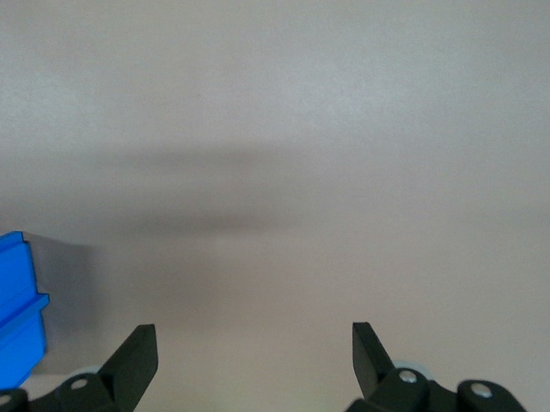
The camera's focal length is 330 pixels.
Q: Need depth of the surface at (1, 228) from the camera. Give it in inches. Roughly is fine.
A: Roughly 22 inches from the viewpoint.
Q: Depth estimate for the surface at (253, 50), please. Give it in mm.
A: 476 millimetres, roughly.
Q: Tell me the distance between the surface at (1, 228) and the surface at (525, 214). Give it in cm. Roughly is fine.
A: Estimated: 86 centimetres.
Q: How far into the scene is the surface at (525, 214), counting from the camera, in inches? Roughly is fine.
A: Roughly 21 inches from the viewpoint.
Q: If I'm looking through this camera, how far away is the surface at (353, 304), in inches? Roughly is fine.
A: I'd estimate 23 inches.
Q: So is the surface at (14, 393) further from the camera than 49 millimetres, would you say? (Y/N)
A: Y
